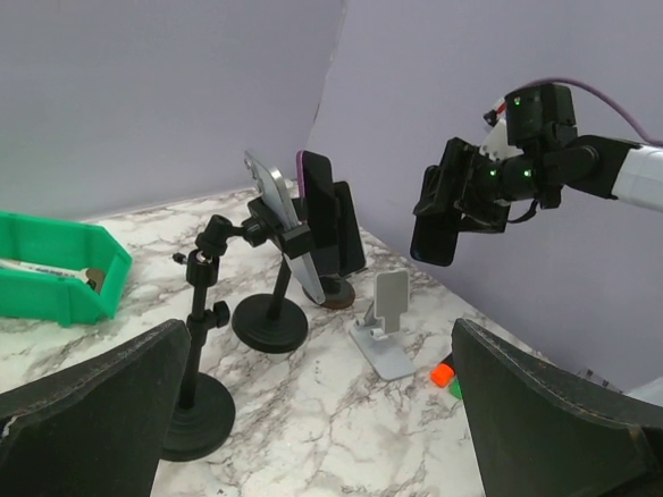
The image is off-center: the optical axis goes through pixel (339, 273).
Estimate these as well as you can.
Operator: Output the position of the phone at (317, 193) minus the position of the fingertips, along camera axes x right, y down, z forward, in cm.
Robot: -2.0, -11.3, 37.5
